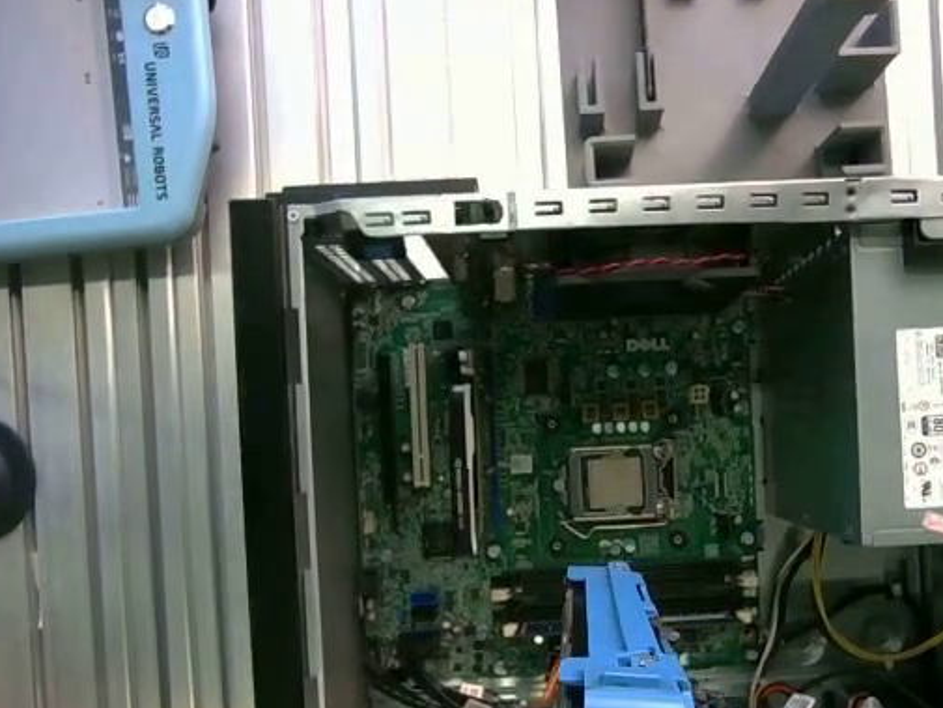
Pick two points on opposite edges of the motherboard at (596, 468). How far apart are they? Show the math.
Actual size ≈ 24.2 cm
Endpoints: (360, 478), (754, 462)
Size in the image = √((754 - 360)² + (478 - 462)²) = 394 px
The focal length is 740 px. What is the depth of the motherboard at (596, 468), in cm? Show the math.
Distance = focal length × actual size / size in the image = 740 × 24.2 / 394 = 45.5 cm
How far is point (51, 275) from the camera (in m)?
0.460
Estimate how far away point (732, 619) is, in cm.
45.3
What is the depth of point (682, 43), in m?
0.462
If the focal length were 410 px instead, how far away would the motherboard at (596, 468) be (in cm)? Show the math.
Distance = focal length × actual size / size in the image = 410 × 24.2 / 394 = 25.2 cm
